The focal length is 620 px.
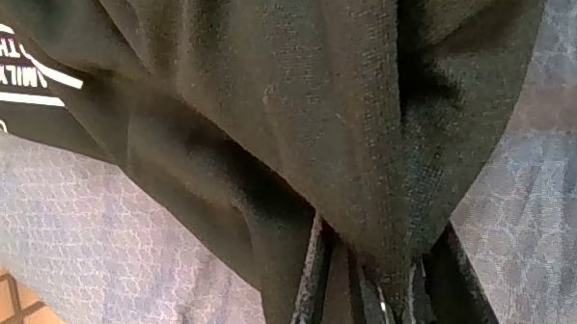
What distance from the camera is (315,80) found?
4.79 inches

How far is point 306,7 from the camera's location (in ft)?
0.403

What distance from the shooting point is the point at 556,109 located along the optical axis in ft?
0.432

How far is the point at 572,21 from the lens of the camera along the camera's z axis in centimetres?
12.1

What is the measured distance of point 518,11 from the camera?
0.395ft

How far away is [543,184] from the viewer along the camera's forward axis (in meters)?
0.138

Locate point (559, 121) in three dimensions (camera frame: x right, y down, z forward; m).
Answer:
(0.059, -0.009, 0.133)

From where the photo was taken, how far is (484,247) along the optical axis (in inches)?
5.89

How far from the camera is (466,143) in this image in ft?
0.408

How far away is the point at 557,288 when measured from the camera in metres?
0.140
